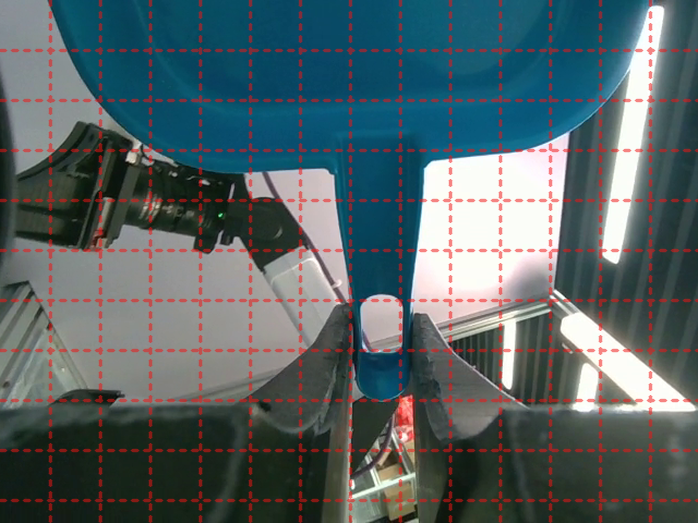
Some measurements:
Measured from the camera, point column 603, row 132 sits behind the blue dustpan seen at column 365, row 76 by 2209 mm.
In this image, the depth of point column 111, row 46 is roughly 102 mm.
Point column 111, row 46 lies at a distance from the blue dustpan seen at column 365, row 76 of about 54 mm.
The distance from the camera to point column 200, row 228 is 482 mm.
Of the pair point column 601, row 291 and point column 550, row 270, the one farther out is point column 601, row 291.
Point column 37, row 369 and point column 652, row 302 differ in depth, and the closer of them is point column 37, row 369.
